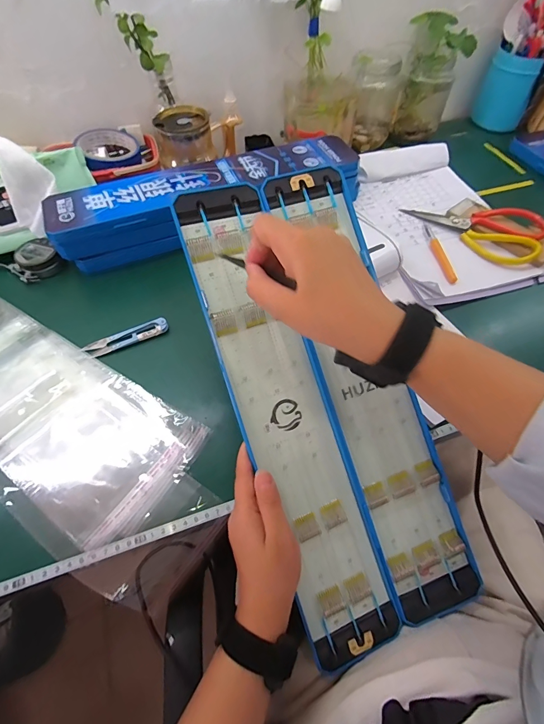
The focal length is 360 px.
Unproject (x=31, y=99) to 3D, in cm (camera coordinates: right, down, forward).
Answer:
(-36.1, -39.5, 53.2)

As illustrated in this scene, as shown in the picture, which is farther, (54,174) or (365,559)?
(54,174)

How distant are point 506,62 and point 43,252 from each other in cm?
90.0

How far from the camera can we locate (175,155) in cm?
53.6

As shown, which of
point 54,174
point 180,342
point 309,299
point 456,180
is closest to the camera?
point 309,299

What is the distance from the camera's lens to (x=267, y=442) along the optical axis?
0.326 meters

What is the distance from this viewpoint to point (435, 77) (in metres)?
0.629

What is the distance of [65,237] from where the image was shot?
44.6 centimetres

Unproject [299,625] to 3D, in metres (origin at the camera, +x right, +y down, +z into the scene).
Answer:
(0.024, 0.227, 0.305)

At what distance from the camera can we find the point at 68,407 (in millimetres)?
383

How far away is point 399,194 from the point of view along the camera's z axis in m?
0.608

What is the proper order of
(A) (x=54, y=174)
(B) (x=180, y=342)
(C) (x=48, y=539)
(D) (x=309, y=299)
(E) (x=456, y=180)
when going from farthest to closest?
(E) (x=456, y=180) > (A) (x=54, y=174) > (B) (x=180, y=342) > (C) (x=48, y=539) > (D) (x=309, y=299)

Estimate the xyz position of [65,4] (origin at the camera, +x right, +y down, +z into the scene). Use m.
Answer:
(-0.271, -0.469, 0.465)

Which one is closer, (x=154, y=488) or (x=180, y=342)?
(x=154, y=488)

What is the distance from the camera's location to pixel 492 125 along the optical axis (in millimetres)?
767

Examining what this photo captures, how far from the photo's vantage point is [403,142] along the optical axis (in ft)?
2.330

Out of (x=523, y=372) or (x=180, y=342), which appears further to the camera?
(x=180, y=342)

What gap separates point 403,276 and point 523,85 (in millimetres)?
560

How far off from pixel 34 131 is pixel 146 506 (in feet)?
1.995

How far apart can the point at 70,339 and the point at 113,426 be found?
0.137 m

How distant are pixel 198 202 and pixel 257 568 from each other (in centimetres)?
32.5

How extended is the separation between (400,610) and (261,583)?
0.147m

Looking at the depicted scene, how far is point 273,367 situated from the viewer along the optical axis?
336 mm
